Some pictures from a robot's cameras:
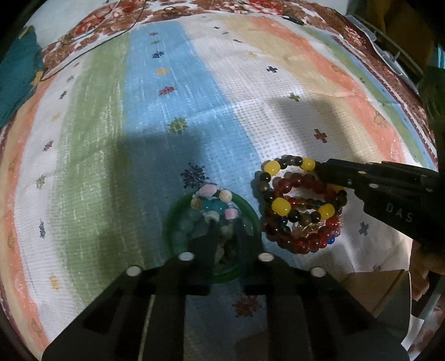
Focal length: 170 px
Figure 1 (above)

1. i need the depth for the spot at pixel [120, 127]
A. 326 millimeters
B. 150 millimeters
B.
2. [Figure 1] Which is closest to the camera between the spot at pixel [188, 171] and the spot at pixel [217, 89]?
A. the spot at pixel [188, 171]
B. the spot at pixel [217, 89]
A.
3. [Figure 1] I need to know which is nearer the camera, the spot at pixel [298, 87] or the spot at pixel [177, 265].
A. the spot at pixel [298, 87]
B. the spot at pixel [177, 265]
B.
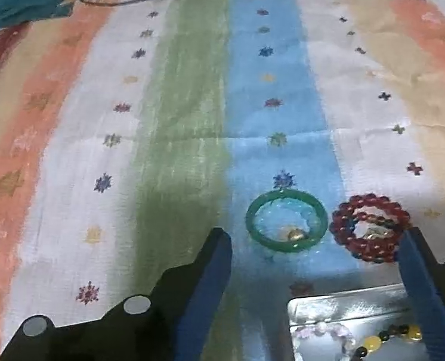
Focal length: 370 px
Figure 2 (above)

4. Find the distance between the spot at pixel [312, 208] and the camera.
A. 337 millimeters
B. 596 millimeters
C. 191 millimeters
A.
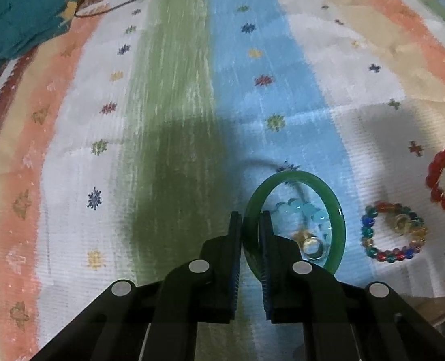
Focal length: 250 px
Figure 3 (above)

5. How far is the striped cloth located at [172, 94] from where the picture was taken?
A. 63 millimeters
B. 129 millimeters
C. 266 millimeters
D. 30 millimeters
C.
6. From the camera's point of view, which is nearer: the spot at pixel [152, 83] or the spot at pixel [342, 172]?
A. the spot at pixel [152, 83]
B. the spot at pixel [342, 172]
B.
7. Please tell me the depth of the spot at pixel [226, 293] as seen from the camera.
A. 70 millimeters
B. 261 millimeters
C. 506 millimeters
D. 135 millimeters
A.
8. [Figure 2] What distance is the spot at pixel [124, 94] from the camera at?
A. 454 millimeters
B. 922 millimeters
A.
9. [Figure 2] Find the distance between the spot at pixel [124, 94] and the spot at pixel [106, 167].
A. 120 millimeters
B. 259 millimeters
A.
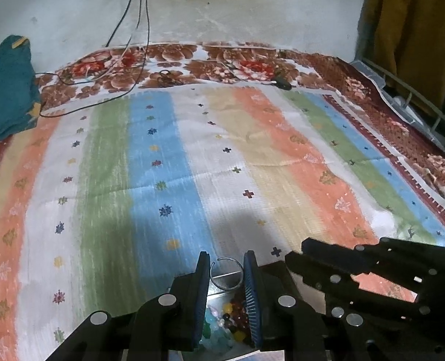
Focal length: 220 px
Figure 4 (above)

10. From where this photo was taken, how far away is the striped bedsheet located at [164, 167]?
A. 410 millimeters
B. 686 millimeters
A.
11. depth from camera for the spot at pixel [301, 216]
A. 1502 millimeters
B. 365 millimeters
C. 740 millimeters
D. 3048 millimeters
B.
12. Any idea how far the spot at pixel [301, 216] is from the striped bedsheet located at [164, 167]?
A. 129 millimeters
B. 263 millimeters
B.
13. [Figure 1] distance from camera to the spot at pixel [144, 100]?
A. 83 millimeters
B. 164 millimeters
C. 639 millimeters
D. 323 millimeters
B.
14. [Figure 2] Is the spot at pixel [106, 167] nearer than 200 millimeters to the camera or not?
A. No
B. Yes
A.
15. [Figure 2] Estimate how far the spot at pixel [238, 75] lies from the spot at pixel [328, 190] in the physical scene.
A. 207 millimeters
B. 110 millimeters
A.
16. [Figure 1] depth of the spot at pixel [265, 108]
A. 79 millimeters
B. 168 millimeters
B.
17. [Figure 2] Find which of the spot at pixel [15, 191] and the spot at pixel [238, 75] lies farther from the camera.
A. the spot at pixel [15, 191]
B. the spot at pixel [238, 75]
B.
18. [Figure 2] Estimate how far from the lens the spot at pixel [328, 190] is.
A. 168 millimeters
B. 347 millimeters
B.
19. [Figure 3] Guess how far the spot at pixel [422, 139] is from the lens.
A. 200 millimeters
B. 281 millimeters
A.
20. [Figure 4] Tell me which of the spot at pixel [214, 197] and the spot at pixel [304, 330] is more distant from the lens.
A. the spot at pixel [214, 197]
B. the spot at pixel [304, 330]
A.
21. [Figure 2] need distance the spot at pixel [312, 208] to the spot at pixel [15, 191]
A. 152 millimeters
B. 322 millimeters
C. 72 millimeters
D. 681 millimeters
B.
